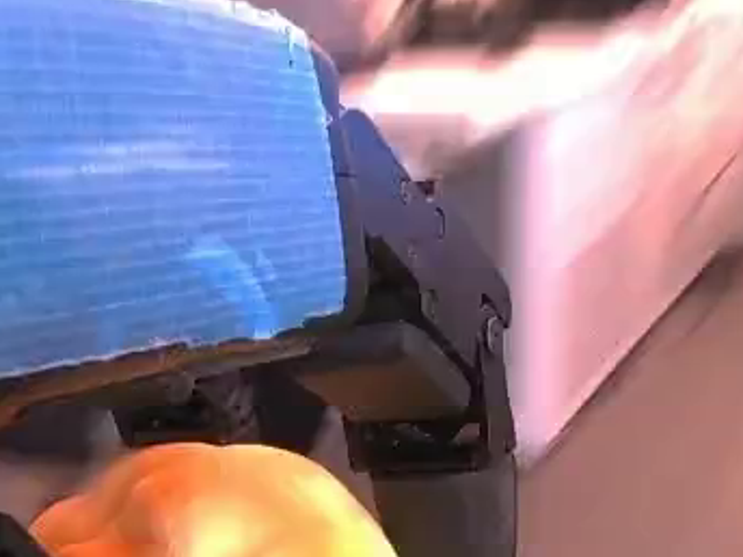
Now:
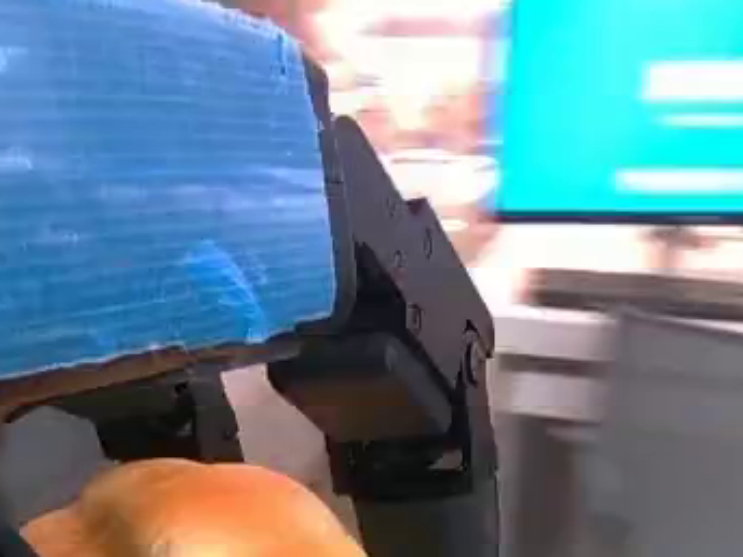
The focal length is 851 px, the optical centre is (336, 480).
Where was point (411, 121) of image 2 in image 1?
out of view
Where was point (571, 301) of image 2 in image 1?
out of view
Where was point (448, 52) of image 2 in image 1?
out of view
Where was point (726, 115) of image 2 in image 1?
out of view
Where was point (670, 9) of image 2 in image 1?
out of view
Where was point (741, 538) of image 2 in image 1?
out of view
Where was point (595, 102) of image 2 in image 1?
out of view
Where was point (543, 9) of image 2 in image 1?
out of view
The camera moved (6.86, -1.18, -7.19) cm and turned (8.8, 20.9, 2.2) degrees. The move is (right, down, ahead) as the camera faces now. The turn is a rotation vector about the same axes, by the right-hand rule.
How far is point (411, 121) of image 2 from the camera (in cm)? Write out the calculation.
Same point in image 1: out of view, so can't triangulate
Estimated depth ≈ 251.7 cm
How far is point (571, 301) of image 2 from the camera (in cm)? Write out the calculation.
Same point in image 1: out of view, so can't triangulate
Estimated depth ≈ 118.1 cm
